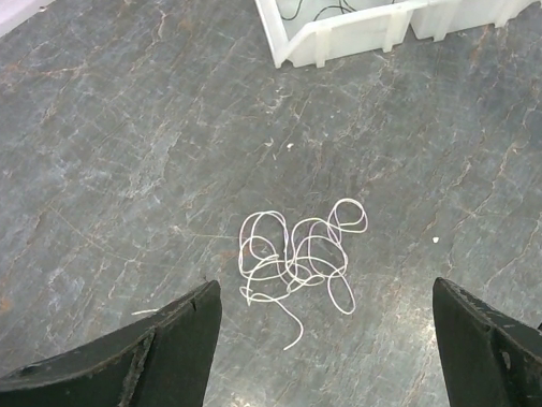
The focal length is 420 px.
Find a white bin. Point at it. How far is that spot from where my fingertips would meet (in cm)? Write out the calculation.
Where the fingertips would meet: at (325, 290), depth ≈ 14.9 cm
White bin: at (305, 41), depth ≈ 47.2 cm
Forward = object depth - fingertip depth = 47.2 - 14.9 = 32.3 cm
Right of the fingertips ≈ -2.8 cm
Down from the fingertips ≈ -23.7 cm
Straight-line distance = √(forward² + right² + down²) = √(32.3² + (-2.8)² + (-23.7)²) = 40.2 cm
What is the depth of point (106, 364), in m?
0.076
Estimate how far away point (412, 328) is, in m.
0.461
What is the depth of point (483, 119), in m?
0.527
